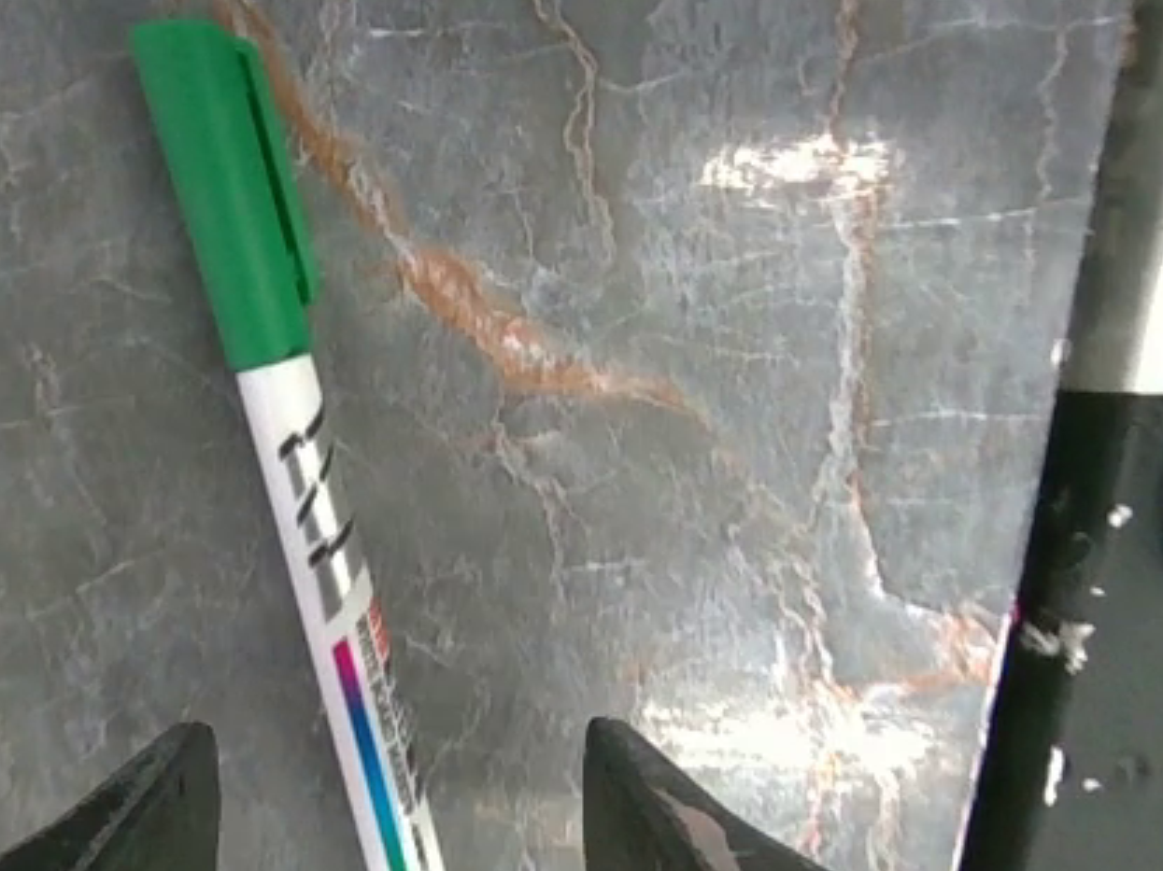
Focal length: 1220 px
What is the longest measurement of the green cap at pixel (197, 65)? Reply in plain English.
Maybe 0.040 m.

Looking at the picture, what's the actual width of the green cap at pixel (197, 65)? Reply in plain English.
About 0.014 m, judging by the image.

